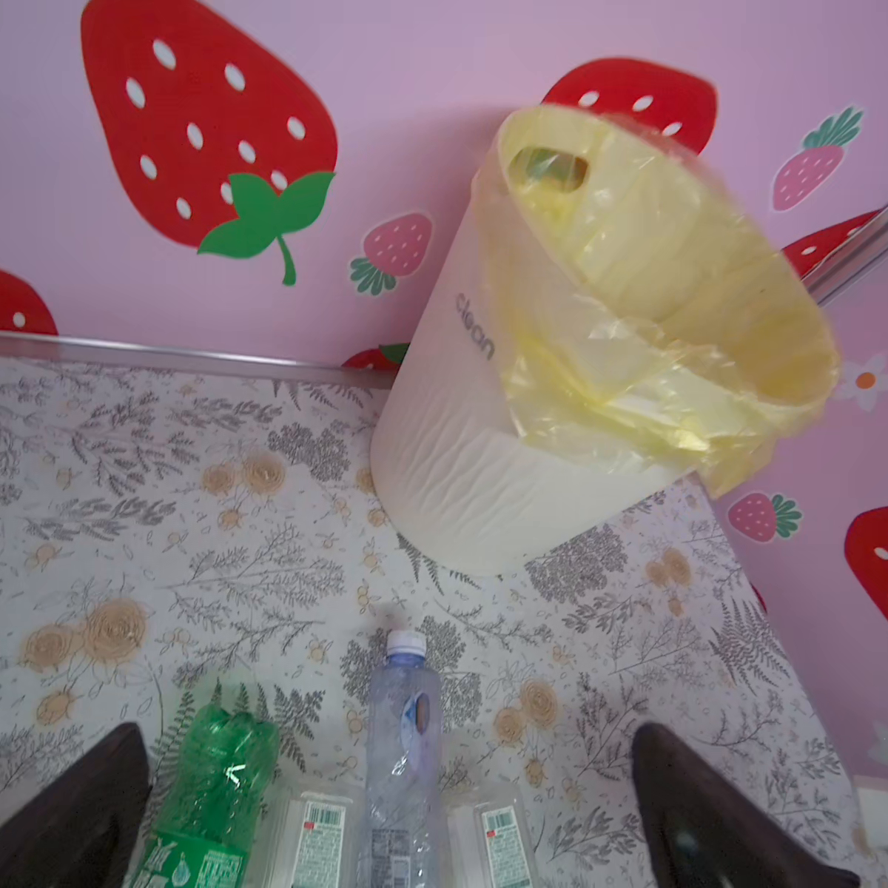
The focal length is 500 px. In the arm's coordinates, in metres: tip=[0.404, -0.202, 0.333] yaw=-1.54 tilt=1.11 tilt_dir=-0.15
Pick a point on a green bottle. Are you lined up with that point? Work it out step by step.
Green bottle: pixel (204, 827)
Where the gripper would land if lowered vertically: (237, 814)
Offset right in the image ≈ -0.018 m
Offset up in the image ≈ -0.006 m
Image right, in the arm's axes = (cos(yaw), sin(yaw)) = (cos(-1.54), sin(-1.54)) = (0.031, -1.000)
Image up, in the arm's axes = (-sin(yaw), cos(yaw)) = (1.000, 0.031)
Move = offset right * image right + offset up * image up = -0.018 * (0.031, -1.000) + (-0.006) * (1.000, 0.031) = (-0.007, 0.018) m
Target = tip + move = (0.404, -0.202) + (-0.007, 0.018) = (0.397, -0.184) m
Distance to move = sqrt((-0.007)^2 + 0.018^2) = 0.019 m
Lined up (within 0.02 m)? 0.019 < 0.02, so yes
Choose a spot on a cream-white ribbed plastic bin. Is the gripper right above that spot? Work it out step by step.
Cream-white ribbed plastic bin: pixel (485, 501)
Where the gripper would land if lowered vertically: (237, 814)
Offset right in the image ≈ 0.149 m
Offset up in the image ≈ 0.191 m
Image right, in the arm's axes = (cos(yaw), sin(yaw)) = (cos(-1.54), sin(-1.54)) = (0.031, -1.000)
Image up, in the arm's axes = (-sin(yaw), cos(yaw)) = (1.000, 0.031)
Move = offset right * image right + offset up * image up = 0.149 * (0.031, -1.000) + 0.191 * (1.000, 0.031) = (0.196, -0.143) m
Target = tip + move = (0.404, -0.202) + (0.196, -0.143) = (0.600, -0.345) m
Distance to move = sqrt(0.196^2 + (-0.143)^2) = 0.243 m
Lined up (within 0.02 m)? 0.243 >= 0.02, so no
